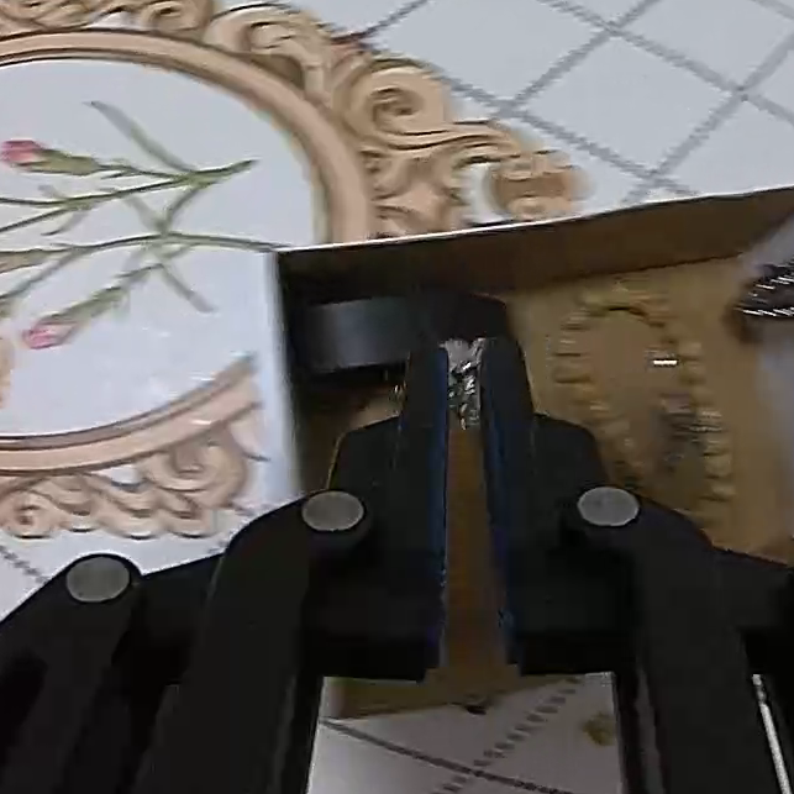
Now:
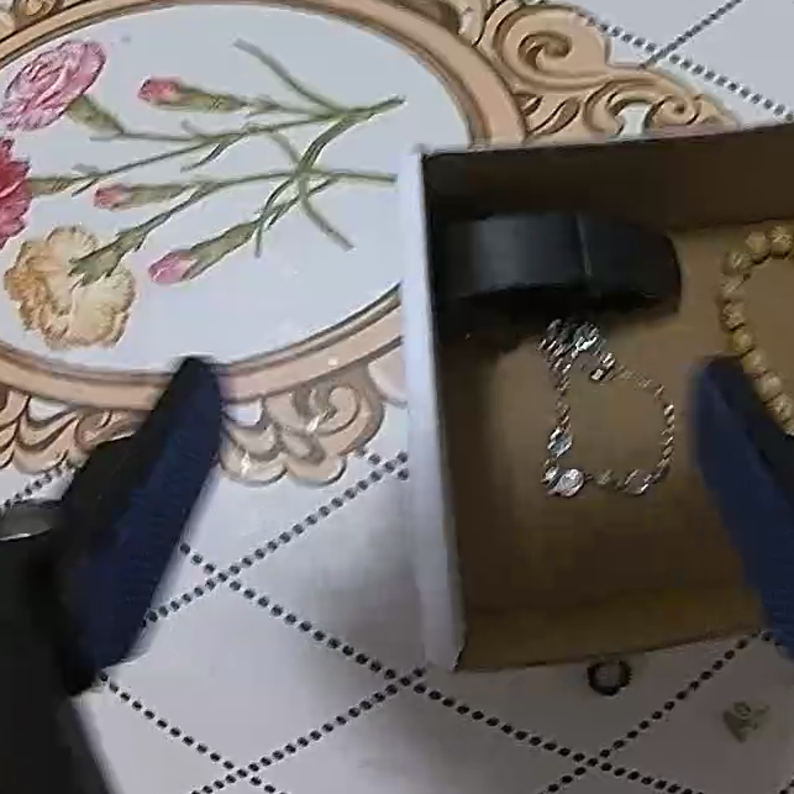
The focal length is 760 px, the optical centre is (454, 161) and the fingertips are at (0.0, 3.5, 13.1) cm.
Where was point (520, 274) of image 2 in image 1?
[368, 353]
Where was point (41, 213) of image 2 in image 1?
out of view
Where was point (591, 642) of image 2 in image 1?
[443, 692]
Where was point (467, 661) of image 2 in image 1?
[344, 708]
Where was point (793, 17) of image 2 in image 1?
[638, 67]
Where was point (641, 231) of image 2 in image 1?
[479, 302]
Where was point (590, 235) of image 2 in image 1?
[431, 319]
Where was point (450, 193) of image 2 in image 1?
[303, 272]
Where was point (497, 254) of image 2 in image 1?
[346, 335]
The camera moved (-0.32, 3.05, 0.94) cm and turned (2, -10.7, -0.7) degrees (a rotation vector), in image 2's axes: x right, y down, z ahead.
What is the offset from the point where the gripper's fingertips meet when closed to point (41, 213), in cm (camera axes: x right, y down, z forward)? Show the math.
Same point in image 1: out of view, so can't triangulate
Estimated depth ≈ 24.9 cm
Right of the camera ≈ -15.2 cm
Down from the camera ≈ 1.9 cm
Offset = (right, down, depth) − fingertips = (-15.2, 1.9, 24.9) − (0.0, 3.5, 13.1) = (-15.2, -1.6, 11.8) cm
Is that point where the fingertips would close? no
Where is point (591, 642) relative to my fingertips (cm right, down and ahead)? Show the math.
Same point in image 1: (443, 692)
Lens distortion: too large to triangulate
Estimated depth ≈ 14.2 cm
Right of the camera ≈ 3.0 cm
Down from the camera ≈ 10.7 cm
Offset = (right, down, depth) − fingertips = (3.0, 10.7, 14.2) − (0.0, 3.5, 13.1) = (3.0, 7.2, 1.1) cm
Is that point where the fingertips would close? no
